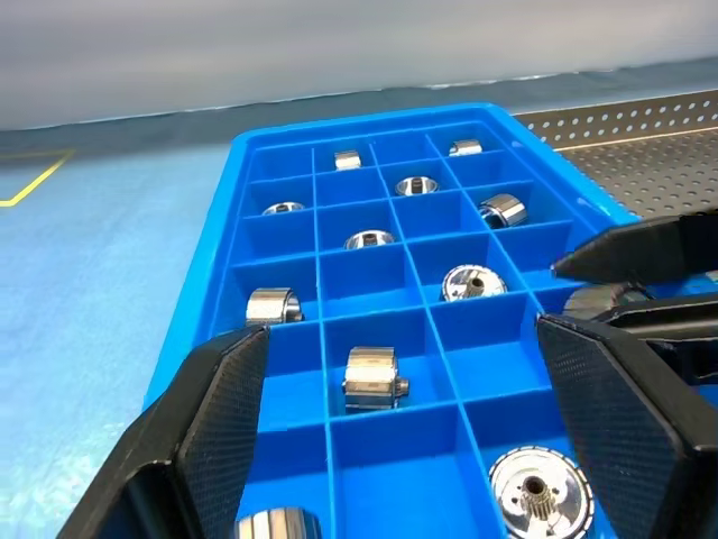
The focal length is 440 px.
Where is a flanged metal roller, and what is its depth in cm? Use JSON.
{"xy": [270, 305], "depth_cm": 23.0}
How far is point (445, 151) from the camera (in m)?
0.37
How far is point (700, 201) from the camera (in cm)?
35.3
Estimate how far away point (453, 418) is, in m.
0.17
